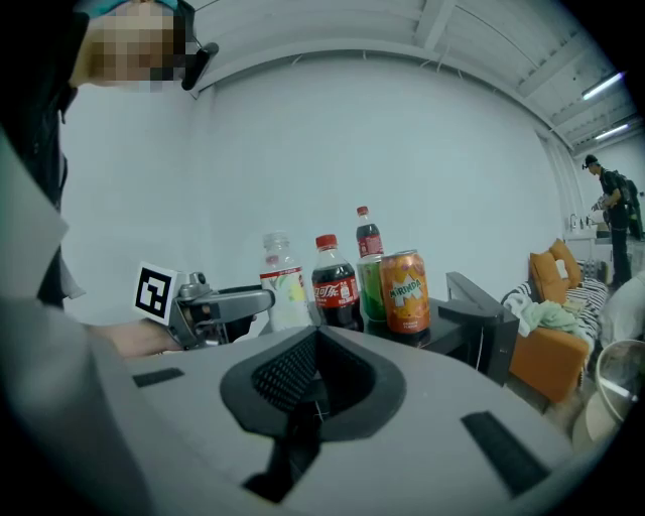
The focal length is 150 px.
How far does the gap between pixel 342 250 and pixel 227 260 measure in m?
0.586

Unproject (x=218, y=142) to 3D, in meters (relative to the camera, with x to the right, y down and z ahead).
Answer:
(-0.650, -0.709, 0.730)

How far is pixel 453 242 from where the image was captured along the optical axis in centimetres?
67.3

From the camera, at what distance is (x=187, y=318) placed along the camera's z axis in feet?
0.453

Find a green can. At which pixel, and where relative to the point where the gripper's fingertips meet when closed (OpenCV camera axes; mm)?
(372, 287), offset (94, 3, 138)

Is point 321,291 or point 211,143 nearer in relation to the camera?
point 321,291

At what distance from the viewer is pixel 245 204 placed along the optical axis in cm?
71.9

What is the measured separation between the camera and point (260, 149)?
2.358 feet

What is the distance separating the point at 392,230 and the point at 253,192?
0.721 metres

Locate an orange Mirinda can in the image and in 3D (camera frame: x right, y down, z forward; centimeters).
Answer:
[405, 293], at (11.0, 5.1, 17.8)

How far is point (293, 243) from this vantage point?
707 mm

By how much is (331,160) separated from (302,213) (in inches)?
12.26

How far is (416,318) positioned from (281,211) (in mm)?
689

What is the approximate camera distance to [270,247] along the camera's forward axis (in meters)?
0.217

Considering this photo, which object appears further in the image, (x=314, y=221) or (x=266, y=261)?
(x=314, y=221)

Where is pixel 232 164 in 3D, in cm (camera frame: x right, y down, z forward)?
(-50.2, -50.9, 72.4)

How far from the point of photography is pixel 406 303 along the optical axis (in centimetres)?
17.8

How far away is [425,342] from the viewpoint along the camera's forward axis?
0.157 metres

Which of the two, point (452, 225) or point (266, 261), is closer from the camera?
point (266, 261)
